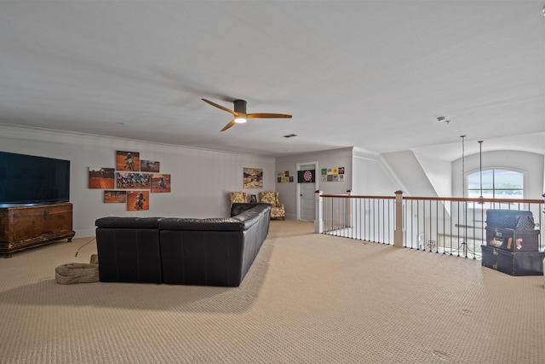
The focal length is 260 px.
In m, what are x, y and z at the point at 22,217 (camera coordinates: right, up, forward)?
(-4.51, -0.65, 4.64)

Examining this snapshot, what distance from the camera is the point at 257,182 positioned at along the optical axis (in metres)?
9.91

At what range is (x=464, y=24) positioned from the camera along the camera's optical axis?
2.10 m

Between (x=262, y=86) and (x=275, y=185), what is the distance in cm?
722

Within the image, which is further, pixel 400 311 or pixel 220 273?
pixel 220 273

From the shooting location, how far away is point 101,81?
321cm

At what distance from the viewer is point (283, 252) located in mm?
4711

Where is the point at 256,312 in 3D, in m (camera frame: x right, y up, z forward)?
(-0.15, -1.24, 2.45)

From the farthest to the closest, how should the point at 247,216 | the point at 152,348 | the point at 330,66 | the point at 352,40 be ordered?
1. the point at 247,216
2. the point at 330,66
3. the point at 352,40
4. the point at 152,348

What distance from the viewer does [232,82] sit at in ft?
10.6

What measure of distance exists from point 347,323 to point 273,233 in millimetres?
4568

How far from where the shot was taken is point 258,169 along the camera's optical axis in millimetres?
9984

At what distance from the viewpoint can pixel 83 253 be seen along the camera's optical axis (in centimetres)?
477

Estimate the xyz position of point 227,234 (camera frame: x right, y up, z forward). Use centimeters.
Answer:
(-53, -61, 302)

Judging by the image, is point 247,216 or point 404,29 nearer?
point 404,29

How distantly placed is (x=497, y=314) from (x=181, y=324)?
9.51 feet

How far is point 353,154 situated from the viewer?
8227 millimetres

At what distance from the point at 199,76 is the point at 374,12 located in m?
1.99

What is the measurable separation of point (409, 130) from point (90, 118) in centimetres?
663

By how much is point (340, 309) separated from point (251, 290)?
1.02 metres

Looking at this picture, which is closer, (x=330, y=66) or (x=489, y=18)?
(x=489, y=18)

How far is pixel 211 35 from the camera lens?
2.26m

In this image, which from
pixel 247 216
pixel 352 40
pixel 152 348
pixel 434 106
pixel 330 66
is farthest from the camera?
pixel 434 106
